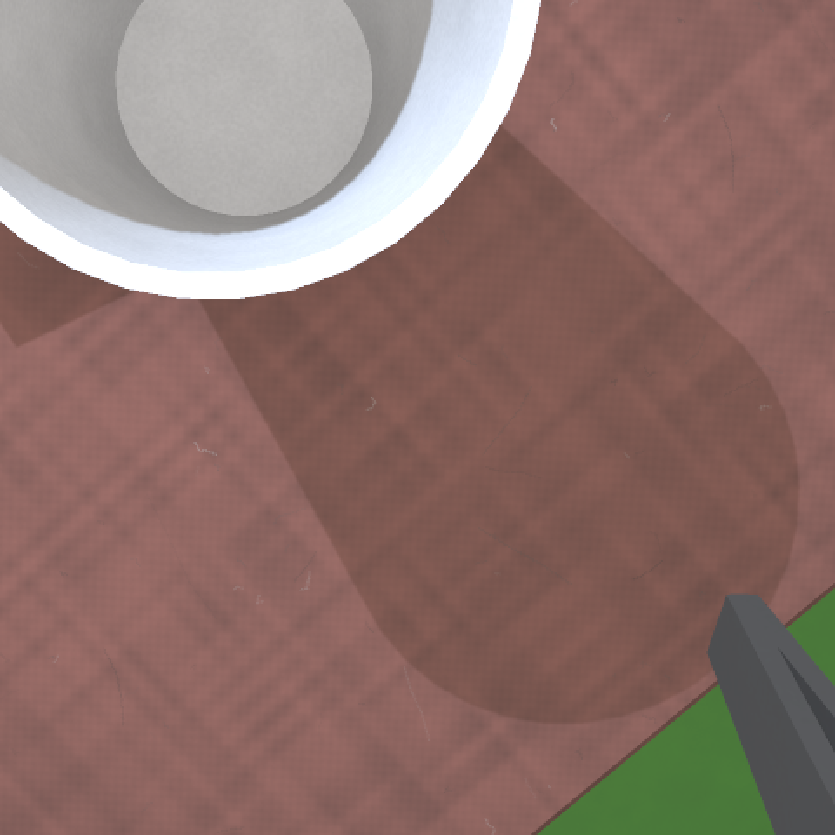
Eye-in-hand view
lens-to-cup distance ... 19.0cm
claw tip to pixel (729, 213) distance ... 12.2cm
lateral move to align with pixel (214, 70) ... 1.2cm left
